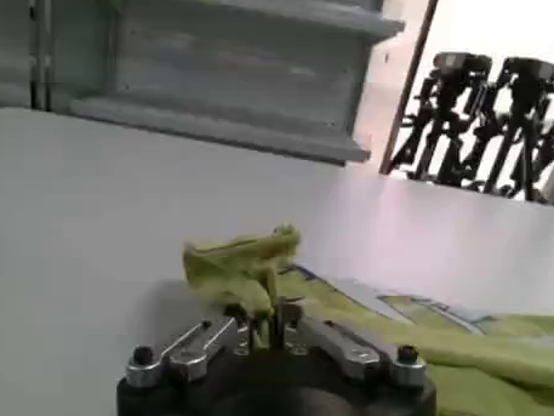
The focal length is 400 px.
Say which is more distant from the camera: the surface at [284, 138] or the surface at [194, 314].
the surface at [284, 138]

I need to know which is nearer the camera, the surface at [119, 118] or the surface at [314, 254].
the surface at [314, 254]

What's the distance from my viewpoint to the surface at [193, 220]? Measure in centimeters. Round it.
~37 cm

What depth does the camera see the surface at [224, 235] at? Measure in centimeters. Round it.
~35 cm

How far from the camera would you say the surface at [437, 265] is? Measure in centimeters. Round it.
~39 cm

Distance from the surface at [194, 314] to the surface at [193, 220]? Measure in centimeters. Round it.
~14 cm

